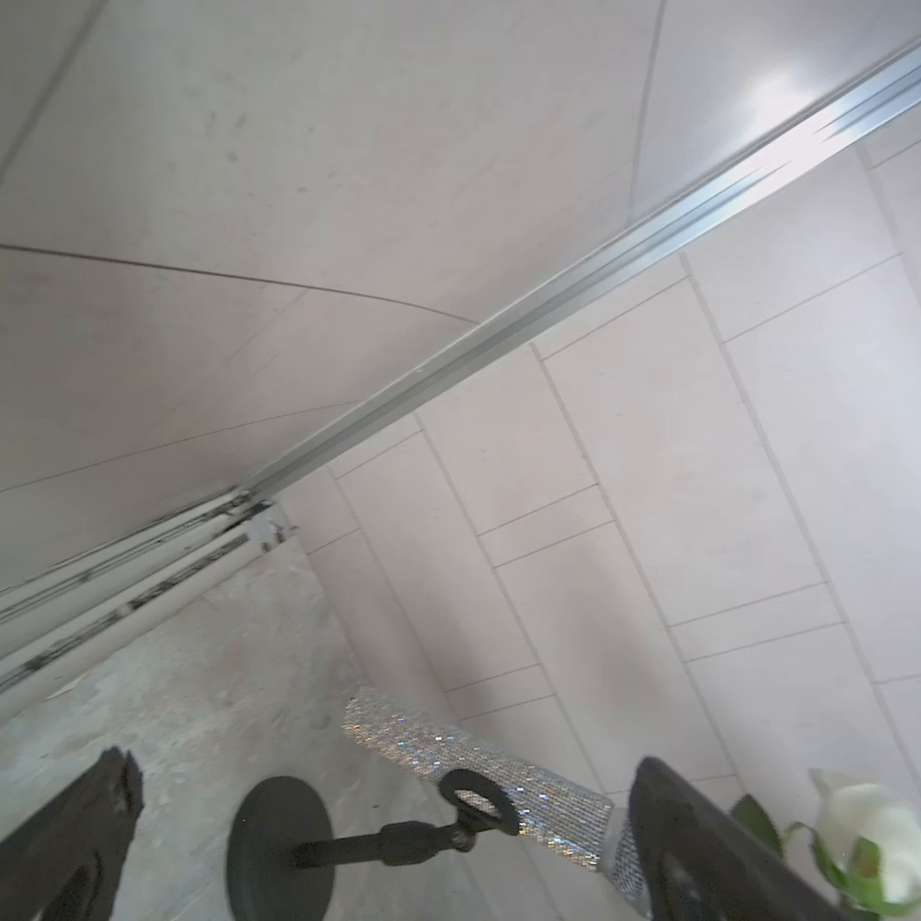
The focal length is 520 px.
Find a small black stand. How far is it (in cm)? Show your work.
Position in the image: (286, 852)
Edges: (228, 851), (474, 841)
Size in pixels = sqrt((474 - 228)^2 + (851 - 841)^2) = 246 px
True size: about 17.9 cm
Depth = focal length * true size / size in pixels = 520 * 17.9 / 246 = 37.8 cm
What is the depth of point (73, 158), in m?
0.087
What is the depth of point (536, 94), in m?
0.156
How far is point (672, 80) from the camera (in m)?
0.201
